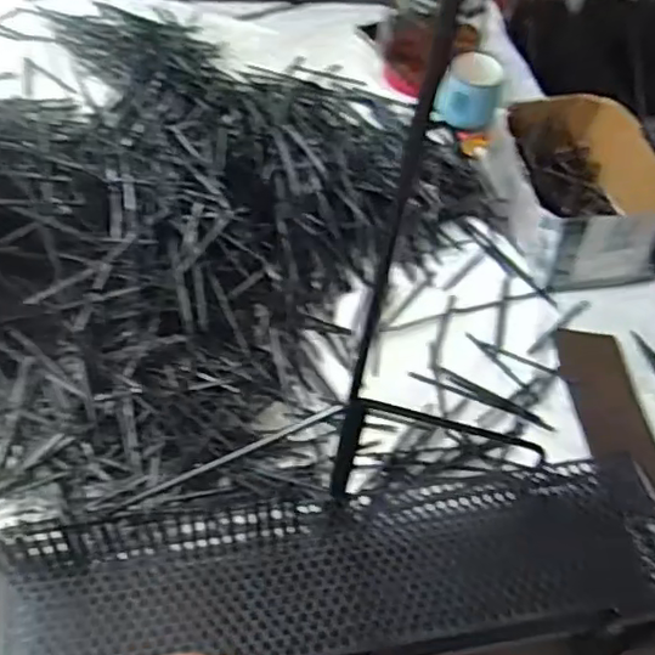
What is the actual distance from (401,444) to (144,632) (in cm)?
36.1

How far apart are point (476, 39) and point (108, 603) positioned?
40.73 inches

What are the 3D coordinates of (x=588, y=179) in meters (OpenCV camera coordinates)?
(0.395, -0.222, 1.126)

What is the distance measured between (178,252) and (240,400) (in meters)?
0.19

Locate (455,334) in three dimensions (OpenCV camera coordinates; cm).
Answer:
(16.4, 1.1, 92.7)

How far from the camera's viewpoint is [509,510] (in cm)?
67.2

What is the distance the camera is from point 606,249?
93.6cm

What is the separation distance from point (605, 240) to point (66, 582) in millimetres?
745

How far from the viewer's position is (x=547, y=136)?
1145mm

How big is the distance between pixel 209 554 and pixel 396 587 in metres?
0.17

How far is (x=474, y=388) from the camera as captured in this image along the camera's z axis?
0.87 meters

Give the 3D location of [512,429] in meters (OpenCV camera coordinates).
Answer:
(0.210, 0.118, 0.815)

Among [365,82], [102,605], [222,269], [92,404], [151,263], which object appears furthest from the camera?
[365,82]

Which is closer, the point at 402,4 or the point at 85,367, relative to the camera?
the point at 85,367

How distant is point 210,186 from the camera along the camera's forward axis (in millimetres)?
907

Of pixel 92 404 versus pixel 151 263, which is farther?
pixel 151 263

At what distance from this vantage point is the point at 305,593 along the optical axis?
1.948 feet

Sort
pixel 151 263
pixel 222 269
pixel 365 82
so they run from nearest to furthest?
1. pixel 151 263
2. pixel 222 269
3. pixel 365 82

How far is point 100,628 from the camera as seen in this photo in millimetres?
552

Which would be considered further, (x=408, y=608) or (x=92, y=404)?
(x=92, y=404)

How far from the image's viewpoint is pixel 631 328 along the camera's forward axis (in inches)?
37.26

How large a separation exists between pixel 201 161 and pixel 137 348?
297mm

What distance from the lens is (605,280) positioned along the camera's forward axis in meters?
0.97
